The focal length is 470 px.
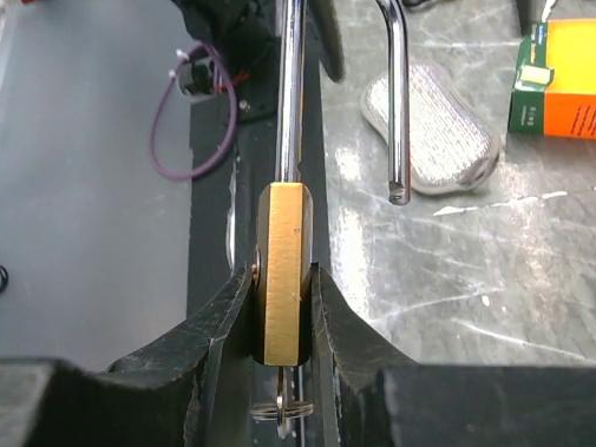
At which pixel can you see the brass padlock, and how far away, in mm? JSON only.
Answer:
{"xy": [286, 231], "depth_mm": 118}

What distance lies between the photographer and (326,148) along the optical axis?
0.50 metres

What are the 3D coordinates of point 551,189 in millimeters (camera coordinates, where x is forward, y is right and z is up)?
(400, 220, 30)

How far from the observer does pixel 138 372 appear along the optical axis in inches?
2.67

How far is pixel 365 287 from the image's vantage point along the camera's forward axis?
428 millimetres

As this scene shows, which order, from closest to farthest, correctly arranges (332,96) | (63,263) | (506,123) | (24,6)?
1. (506,123)
2. (332,96)
3. (63,263)
4. (24,6)

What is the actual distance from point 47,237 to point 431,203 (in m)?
0.48

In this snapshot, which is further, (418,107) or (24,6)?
(24,6)

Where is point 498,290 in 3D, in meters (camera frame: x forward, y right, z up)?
(0.386, 0.168, -0.056)

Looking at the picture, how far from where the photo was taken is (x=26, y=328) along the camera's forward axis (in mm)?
553

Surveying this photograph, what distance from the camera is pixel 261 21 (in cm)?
57.6

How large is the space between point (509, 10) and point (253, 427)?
48.3 cm

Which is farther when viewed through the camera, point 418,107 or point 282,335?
point 418,107

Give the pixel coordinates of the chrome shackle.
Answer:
(398, 84)

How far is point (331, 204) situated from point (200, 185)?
16.0cm

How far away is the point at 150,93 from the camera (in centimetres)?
61.9

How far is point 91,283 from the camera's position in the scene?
1.776 ft

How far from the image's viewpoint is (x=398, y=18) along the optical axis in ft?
0.54

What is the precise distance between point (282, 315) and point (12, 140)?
0.74 metres

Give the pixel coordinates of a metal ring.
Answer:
[281,409]
